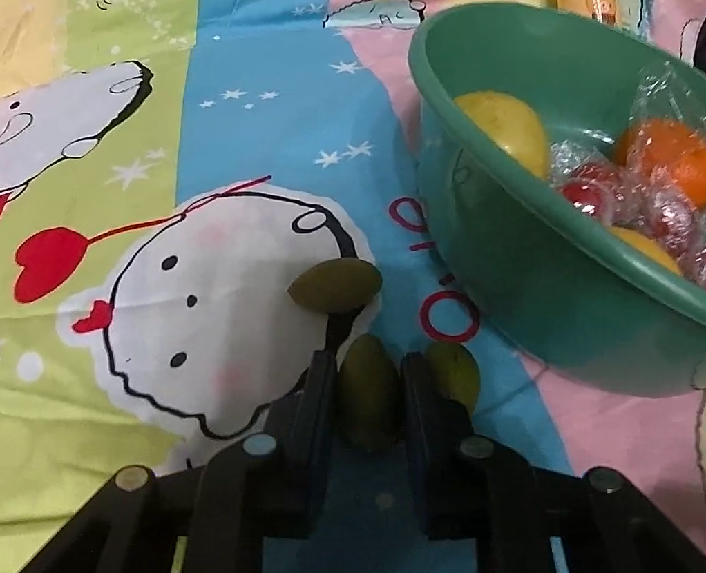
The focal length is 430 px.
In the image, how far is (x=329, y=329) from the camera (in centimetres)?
14.4

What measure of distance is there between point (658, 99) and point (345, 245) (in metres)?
0.18

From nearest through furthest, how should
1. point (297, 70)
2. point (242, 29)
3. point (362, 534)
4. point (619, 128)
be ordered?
point (362, 534) → point (619, 128) → point (297, 70) → point (242, 29)

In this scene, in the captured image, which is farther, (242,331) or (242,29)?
(242,29)

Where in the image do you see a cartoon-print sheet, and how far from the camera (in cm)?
[97,153], 19.2 cm

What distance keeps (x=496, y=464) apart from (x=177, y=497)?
0.06m

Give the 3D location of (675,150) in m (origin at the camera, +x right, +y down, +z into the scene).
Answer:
(0.157, -0.064, 0.155)

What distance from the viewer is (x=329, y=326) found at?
0.14 m

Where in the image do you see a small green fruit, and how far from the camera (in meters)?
[369,402], 0.112 meters

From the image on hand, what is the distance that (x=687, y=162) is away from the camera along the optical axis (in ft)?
0.50

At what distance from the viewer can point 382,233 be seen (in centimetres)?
17.2

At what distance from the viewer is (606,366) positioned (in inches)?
4.23

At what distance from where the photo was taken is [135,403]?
0.400 feet

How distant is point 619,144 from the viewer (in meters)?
0.18

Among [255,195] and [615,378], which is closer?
[615,378]

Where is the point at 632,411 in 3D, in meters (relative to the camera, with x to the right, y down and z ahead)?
(0.103, 0.049, 0.128)

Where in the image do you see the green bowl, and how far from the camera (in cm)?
[594,305], 9.2 cm

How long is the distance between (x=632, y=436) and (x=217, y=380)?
146 mm

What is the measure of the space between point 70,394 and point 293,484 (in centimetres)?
9.7

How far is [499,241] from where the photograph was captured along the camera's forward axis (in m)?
0.11
